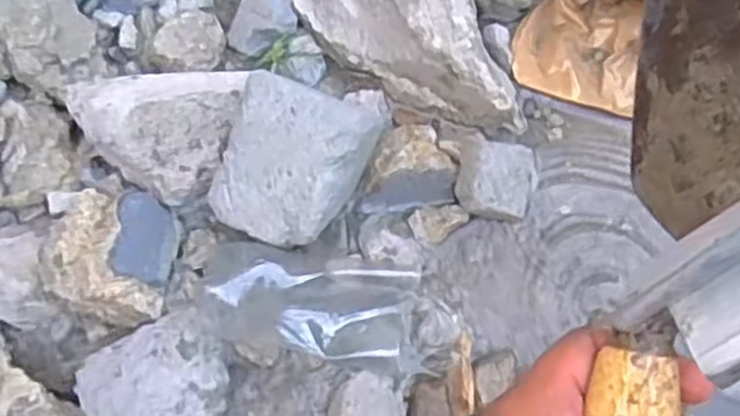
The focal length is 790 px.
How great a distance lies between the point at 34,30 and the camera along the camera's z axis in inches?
22.31

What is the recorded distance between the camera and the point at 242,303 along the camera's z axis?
1.605 feet

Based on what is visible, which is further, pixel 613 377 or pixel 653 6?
pixel 653 6

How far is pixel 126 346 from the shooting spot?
523mm

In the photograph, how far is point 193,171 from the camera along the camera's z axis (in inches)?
21.54

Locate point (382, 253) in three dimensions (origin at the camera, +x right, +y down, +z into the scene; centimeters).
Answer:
(0.9, 3.0, 51.7)

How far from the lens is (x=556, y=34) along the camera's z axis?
1.842ft

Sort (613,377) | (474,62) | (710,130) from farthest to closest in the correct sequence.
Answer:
(474,62) → (710,130) → (613,377)

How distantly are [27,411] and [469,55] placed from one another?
342 mm

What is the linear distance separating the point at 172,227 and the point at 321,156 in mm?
121

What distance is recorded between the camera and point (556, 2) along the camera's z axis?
0.561 metres

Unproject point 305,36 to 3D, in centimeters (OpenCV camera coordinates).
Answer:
(-4.7, -12.6, 58.4)

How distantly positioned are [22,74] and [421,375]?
0.344 metres

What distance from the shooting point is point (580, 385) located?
0.248m

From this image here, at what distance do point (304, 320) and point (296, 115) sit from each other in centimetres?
12.8

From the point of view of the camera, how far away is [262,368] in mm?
524

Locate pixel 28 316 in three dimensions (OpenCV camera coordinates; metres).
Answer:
(-0.218, 0.069, 0.546)

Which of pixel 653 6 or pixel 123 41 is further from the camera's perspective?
pixel 123 41

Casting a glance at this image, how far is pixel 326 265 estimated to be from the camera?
1.716 feet

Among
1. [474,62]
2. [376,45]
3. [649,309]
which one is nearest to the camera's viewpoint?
[649,309]

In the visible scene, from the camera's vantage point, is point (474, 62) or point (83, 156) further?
point (83, 156)

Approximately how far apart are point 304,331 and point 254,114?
0.458ft

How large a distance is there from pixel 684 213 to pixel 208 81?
0.364 metres
